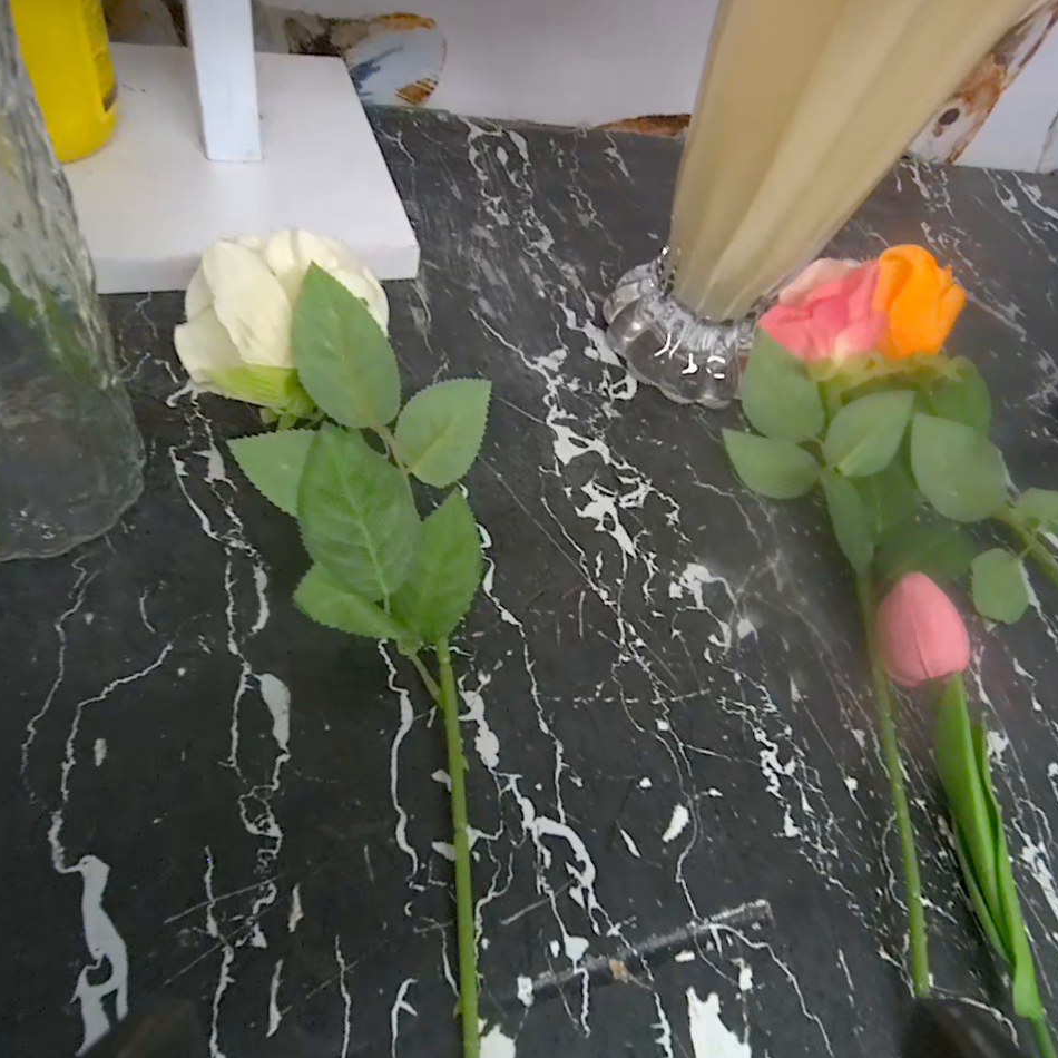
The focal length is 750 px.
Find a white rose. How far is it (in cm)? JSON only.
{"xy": [283, 311], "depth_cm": 28.7}
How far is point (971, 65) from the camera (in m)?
0.256
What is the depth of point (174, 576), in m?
0.273
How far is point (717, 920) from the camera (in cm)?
26.6
